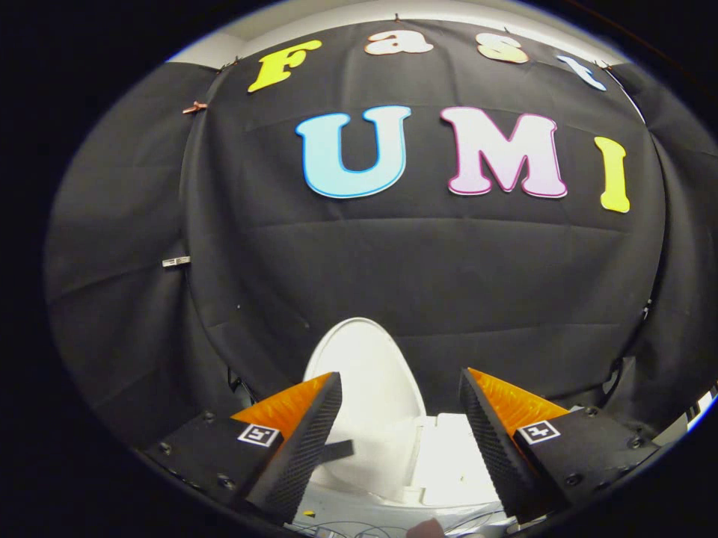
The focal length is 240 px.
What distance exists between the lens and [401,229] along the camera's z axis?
23.60 inches

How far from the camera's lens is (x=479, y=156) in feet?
1.590

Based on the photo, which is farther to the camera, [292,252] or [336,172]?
[292,252]

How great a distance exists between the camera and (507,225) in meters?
0.527

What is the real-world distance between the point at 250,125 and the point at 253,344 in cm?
93.7

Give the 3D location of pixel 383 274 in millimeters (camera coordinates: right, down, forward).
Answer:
(65, 17, 652)

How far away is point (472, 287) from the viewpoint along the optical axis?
0.605 meters

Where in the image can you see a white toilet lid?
[366,373]

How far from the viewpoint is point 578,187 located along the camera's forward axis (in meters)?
0.424

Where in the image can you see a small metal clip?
(176, 261)

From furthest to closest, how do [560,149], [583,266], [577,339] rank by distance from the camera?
[577,339] → [583,266] → [560,149]

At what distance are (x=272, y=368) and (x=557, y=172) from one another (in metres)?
1.324

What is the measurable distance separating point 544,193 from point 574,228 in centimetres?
15.7

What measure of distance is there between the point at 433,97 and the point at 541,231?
0.519 metres

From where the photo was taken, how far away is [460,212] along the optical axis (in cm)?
54.9

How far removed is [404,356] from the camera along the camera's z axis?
0.730 meters

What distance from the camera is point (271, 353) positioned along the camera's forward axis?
2.941 feet

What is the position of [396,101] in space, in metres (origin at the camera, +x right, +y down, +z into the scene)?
(0.069, -0.516, 0.484)
